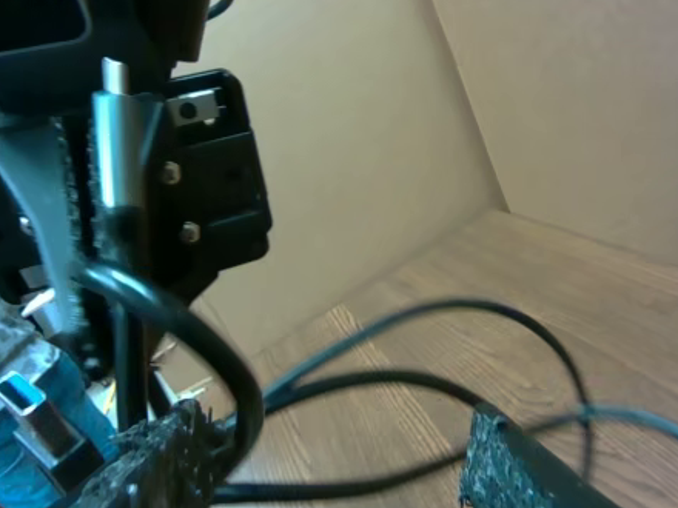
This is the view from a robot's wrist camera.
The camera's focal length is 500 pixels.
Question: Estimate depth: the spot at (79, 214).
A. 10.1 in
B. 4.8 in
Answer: B. 4.8 in

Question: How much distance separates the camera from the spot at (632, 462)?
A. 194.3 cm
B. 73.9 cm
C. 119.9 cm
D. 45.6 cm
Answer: D. 45.6 cm

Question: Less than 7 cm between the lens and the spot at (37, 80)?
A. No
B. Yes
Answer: A. No

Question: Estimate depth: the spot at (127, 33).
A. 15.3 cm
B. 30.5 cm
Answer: A. 15.3 cm

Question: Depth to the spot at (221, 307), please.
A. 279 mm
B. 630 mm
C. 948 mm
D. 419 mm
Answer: C. 948 mm

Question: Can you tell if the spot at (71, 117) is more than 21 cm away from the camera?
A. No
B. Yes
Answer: A. No

